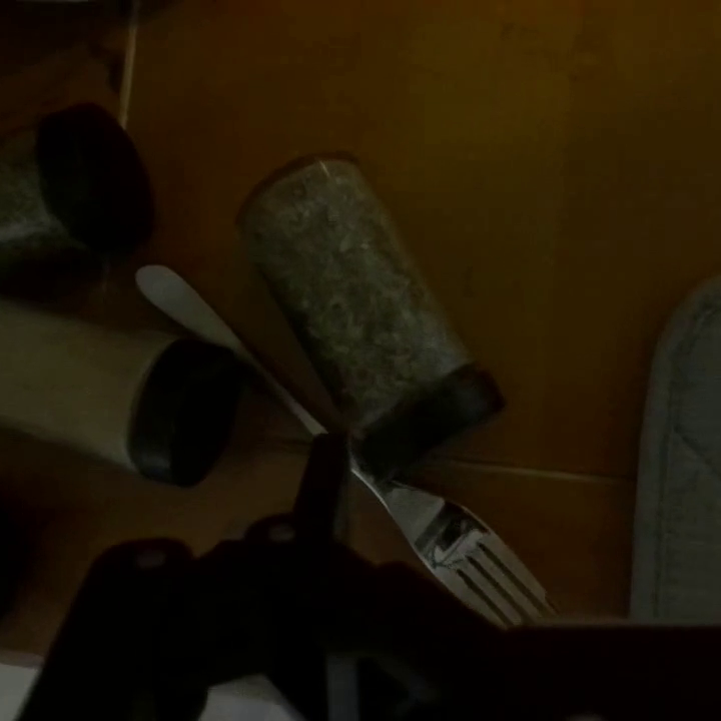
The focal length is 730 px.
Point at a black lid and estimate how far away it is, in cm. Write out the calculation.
Position in the image: (94, 181)
Edges: (69, 108), (117, 253)
Size in pixels = sqrt((117 - 69)^2 + (253 - 108)^2) = 153 px
Physical size: about 4.5 cm
Distance = focal length * physical size / size in pixels = 730 * 4.5 / 153 = 21.5 cm
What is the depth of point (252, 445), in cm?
24.1
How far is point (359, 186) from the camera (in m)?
0.209
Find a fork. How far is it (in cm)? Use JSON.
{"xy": [469, 559], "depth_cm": 22.2}
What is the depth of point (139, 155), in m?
0.254
